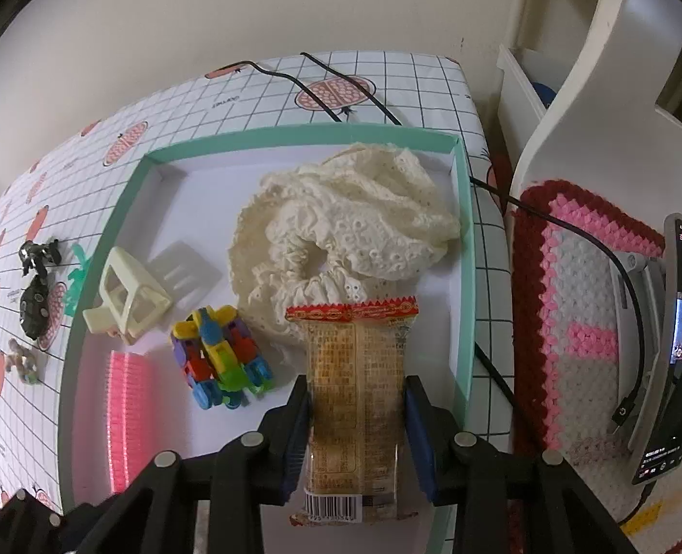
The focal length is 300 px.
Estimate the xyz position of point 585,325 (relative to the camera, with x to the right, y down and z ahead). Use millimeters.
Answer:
(151, 26, 137)

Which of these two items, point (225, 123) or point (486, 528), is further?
point (225, 123)

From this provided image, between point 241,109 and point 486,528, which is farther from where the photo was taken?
point 241,109

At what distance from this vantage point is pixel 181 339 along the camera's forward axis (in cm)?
11.0

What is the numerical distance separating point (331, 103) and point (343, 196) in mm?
162

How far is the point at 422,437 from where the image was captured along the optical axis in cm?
7.7

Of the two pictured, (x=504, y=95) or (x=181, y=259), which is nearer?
(x=181, y=259)

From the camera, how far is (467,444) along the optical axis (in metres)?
0.068

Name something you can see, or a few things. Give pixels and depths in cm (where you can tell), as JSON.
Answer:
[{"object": "shallow mint-rimmed white box", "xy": [108, 236], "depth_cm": 16.4}, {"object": "cream lace cap", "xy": [349, 226]}, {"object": "crocheted cushion", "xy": [586, 313], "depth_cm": 13.9}, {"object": "multicoloured block toy", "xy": [219, 357], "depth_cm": 10.8}, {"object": "black cable", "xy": [360, 87]}, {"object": "wrapped biscuit packet", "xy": [356, 400], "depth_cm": 10.4}]

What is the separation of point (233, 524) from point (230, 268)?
0.118 metres

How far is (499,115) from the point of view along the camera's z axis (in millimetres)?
336

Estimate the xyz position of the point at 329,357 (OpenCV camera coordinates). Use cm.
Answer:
(-0.5, 3.1, 11.1)

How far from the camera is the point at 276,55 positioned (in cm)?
28.6

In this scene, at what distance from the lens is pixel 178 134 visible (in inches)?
9.53

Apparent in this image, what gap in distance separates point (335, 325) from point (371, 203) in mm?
50

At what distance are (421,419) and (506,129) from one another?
37.9cm

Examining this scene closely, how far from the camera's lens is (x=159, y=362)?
0.147 meters

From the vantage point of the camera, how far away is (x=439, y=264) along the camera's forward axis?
0.148m
